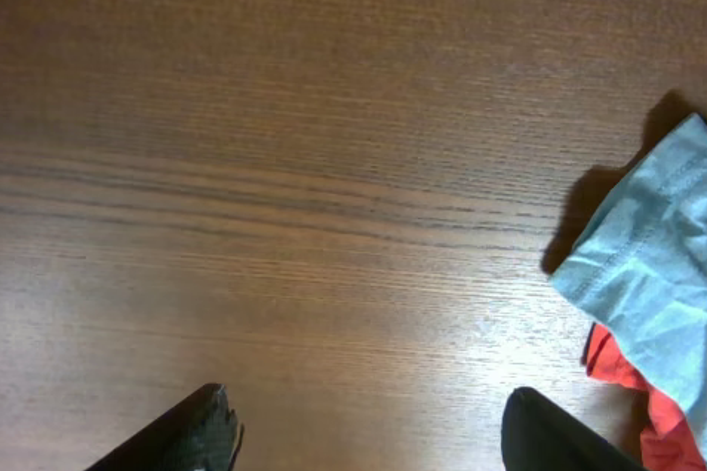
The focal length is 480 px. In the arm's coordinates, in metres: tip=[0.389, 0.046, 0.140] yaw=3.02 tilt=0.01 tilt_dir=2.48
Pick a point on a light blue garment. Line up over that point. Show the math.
Light blue garment: at (682, 271)
Where the gripper would land: (364, 175)
Gap right in the image: about 0.143 m
Gap up in the image: about -0.034 m
Image right, in the arm's axes = (cos(yaw), sin(yaw)) = (cos(3.02), sin(3.02)) = (-0.993, 0.121)
Image up, in the arm's axes = (-sin(yaw), cos(yaw)) = (-0.121, -0.993)
Move = gap right * image right + gap up * image up = 0.143 * (-0.993, 0.121) + (-0.034) * (-0.121, -0.993) = (-0.138, 0.051) m
Target = tip + move = (0.389, 0.046) + (-0.138, 0.051) = (0.251, 0.097) m
Distance to move = sqrt((-0.138)^2 + 0.051^2) = 0.147 m
Lined up to begin with (within 0.02 m)? 0.147 >= 0.02, so no
